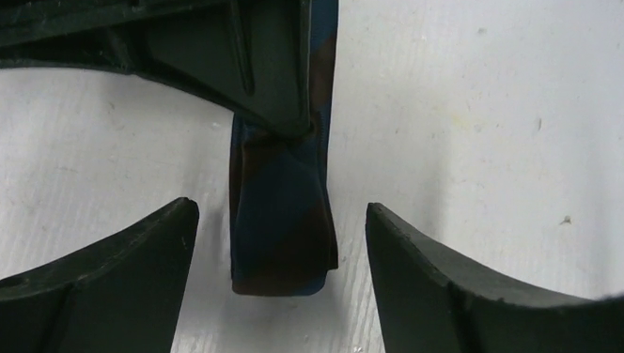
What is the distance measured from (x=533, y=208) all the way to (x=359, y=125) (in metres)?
0.096

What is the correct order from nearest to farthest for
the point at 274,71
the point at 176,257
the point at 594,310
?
the point at 594,310 < the point at 176,257 < the point at 274,71

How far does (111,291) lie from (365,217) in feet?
0.436

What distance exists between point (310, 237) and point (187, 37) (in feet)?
0.300

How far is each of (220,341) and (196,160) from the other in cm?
8.3

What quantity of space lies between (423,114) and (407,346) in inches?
5.42

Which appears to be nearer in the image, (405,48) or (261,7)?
(261,7)

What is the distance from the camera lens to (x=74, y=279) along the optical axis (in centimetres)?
7.4

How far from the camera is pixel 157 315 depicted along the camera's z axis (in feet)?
0.353

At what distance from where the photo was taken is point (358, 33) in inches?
8.30

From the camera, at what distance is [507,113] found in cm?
21.4

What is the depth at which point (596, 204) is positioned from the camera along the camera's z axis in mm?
211

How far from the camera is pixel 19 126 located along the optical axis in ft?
0.602

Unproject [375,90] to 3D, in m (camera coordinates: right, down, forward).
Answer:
(0.032, -0.044, 0.207)

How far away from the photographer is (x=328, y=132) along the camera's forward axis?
7.86 inches

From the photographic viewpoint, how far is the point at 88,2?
0.349 ft

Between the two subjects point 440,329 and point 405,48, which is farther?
point 405,48

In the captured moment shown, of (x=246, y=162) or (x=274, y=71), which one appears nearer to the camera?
(x=274, y=71)

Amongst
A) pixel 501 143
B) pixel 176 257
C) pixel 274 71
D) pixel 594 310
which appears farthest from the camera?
pixel 501 143

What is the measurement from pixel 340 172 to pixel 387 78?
0.055 metres

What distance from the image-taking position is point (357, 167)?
19.9 cm

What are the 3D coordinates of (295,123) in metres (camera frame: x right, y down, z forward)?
(-0.007, -0.023, 0.173)

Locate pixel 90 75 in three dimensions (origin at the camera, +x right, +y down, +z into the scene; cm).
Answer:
(-10.8, -4.9, 19.1)
